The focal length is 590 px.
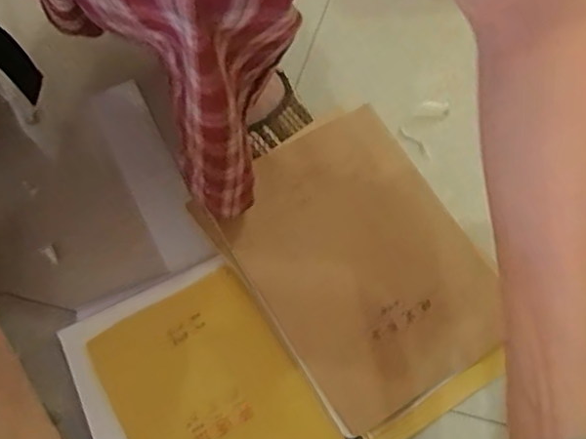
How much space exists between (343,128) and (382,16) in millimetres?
192

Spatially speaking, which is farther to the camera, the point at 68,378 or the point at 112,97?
the point at 112,97

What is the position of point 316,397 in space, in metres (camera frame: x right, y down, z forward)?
(0.019, 0.145, 0.469)

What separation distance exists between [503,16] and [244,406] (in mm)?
354

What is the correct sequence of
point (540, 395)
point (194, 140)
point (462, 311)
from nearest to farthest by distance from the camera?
point (540, 395) < point (194, 140) < point (462, 311)

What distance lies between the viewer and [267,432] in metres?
0.470

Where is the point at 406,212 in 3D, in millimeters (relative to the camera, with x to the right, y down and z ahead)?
(104, -6, 531)

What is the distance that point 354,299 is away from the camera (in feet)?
1.648

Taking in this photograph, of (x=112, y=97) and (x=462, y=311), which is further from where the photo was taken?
(x=112, y=97)

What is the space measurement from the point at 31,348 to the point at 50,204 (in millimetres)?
155

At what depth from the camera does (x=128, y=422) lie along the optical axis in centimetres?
48.1

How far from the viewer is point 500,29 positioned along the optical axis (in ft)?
0.908

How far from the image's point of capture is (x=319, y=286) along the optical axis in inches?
19.83

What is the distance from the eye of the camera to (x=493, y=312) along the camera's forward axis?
482 mm

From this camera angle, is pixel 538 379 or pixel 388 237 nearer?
pixel 538 379

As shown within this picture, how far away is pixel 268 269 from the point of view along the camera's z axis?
0.501 metres

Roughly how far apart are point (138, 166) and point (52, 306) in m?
0.158

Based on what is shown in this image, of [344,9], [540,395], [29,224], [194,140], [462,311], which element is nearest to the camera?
[540,395]

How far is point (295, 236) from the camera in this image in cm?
52.2

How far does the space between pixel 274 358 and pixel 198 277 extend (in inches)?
4.03

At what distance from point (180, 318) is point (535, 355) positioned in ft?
1.069

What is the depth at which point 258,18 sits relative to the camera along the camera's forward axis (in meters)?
0.282

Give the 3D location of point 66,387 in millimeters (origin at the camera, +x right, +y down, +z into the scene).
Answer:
(-189, 143, 511)
